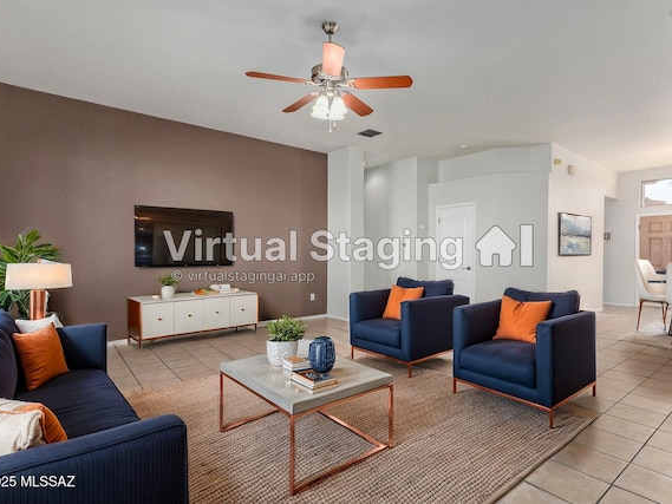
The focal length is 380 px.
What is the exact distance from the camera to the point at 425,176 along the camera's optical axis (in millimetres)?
7041

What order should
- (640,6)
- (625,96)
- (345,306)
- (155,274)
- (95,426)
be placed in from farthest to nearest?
(345,306) > (155,274) > (625,96) > (640,6) > (95,426)

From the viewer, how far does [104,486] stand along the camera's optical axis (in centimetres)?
108

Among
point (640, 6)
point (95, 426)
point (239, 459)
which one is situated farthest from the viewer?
point (640, 6)

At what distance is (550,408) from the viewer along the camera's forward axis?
7.83ft

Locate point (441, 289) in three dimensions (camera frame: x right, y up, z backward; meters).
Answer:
(1.09, -0.39, -3.90)

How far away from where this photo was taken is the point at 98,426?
1.70 meters

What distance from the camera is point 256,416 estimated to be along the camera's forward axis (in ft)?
8.70

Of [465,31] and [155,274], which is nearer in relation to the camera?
[465,31]

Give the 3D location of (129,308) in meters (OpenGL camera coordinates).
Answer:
(-2.53, -0.70, -4.81)

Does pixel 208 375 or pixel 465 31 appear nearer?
pixel 465 31

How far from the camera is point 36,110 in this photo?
14.0 feet

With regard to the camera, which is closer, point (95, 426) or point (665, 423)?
point (95, 426)

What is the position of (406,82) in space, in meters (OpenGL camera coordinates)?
(0.50, 1.20, -2.68)

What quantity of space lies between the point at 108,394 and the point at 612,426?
3072mm

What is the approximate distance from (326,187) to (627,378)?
193 inches

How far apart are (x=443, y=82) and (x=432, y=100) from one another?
492mm

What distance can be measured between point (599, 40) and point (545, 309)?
2.19 m

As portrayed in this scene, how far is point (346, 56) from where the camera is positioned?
334 cm

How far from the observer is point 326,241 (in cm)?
664

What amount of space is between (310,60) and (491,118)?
2.62 meters

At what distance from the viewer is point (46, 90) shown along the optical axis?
424 centimetres

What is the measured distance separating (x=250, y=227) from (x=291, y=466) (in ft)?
14.4
